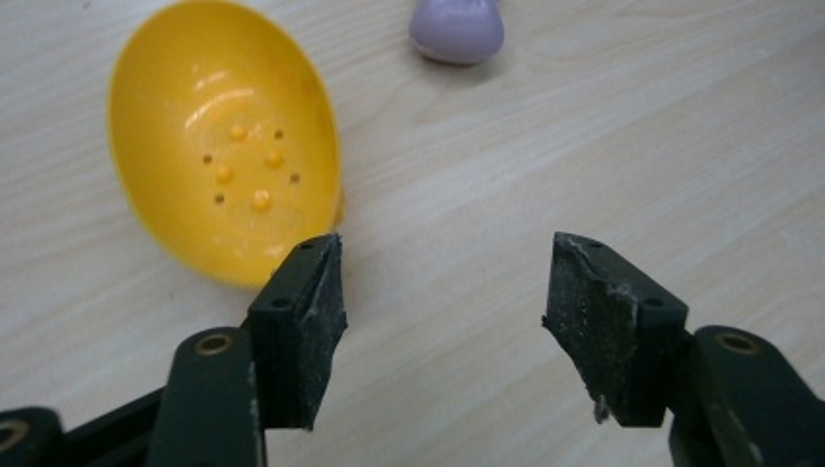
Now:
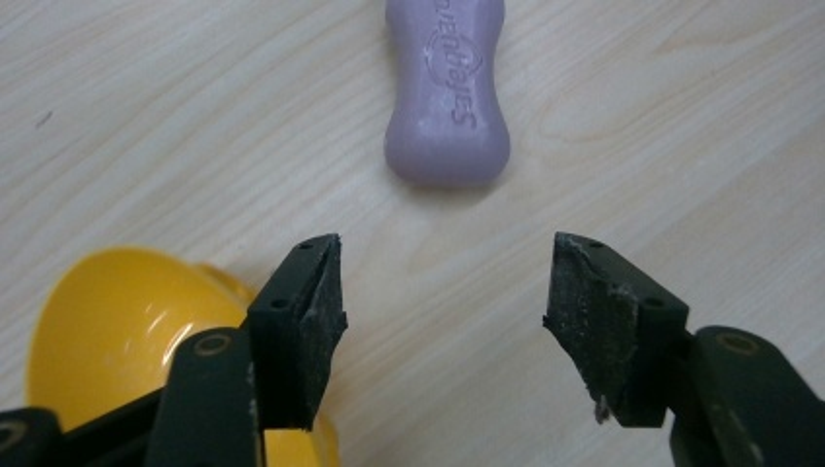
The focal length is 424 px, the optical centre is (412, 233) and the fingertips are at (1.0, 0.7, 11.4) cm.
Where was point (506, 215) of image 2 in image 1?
[499, 97]
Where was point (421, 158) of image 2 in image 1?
[436, 23]
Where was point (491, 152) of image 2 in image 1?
[490, 25]
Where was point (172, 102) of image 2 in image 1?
out of view
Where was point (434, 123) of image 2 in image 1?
[448, 2]
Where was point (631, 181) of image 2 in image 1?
[598, 90]
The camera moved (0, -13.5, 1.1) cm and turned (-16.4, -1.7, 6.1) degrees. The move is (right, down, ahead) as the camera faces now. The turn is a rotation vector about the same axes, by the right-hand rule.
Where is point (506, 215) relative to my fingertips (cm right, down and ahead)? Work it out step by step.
Same point in image 1: (499, 97)
Lens distortion: small
Corrected for the turn = (499, 97) rotated by (16.4, 1.7, -6.1) degrees = (502, -68)
Disparity in y = -68 - 215 = -283 px
Pixels from centre = -68 - 233 = -301 px
Depth = (focal length × move down - pixels from centre × move ahead) / disparity = (424 × (-13.5) - (-301) × 1.1) / (-283) = (-5724 - (-331.1)) / (-283) = -5392.9 / (-283) = 19.1 cm
Right of the camera = (x - centre x) × depth / focal length = (506 - 412) × 19.1 / 424 = 4.2 cm
Down from the camera = (y - centre y) × depth / focal length = (215 - 233) × 19.1 / 424 = -0.8 cm
Offset = (right, down, depth) - fingertips = (4.2, -0.8, 19.1) - (1.0, 0.7, 11.4) = (3.2, -1.5, 7.7) cm
Would closing now pinch that exact spot? no
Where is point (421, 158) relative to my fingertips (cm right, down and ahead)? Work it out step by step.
Same point in image 1: (436, 23)
Lens distortion: small
Corrected for the turn = (436, 23) rotated by (16.4, 1.7, -6.1) degrees = (420, -162)
Disparity in y = -162 - 158 = -320 px
Pixels from centre = -162 - 233 = -395 px
Depth = (focal length × move down - pixels from centre × move ahead) / disparity = (424 × (-13.5) - (-395) × 1.1) / (-320) = (-5724 - (-434.5)) / (-320) = -5289.5 / (-320) = 16.5 cm
Right of the camera = (x - centre x) × depth / focal length = (421 - 412) × 16.5 / 424 = 0.4 cm
Down from the camera = (y - centre y) × depth / focal length = (158 - 233) × 16.5 / 424 = -2.9 cm
Offset = (right, down, depth) - fingertips = (0.4, -2.9, 16.5) - (1.0, 0.7, 11.4) = (-0.6, -3.6, 5.1) cm
Would closing now pinch that exact spot? no
